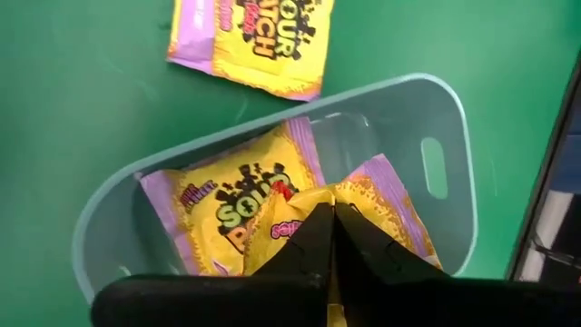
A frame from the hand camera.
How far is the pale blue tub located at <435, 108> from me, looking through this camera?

5.5 inches

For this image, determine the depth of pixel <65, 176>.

5.1 inches

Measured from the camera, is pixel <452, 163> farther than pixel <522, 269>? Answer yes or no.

no

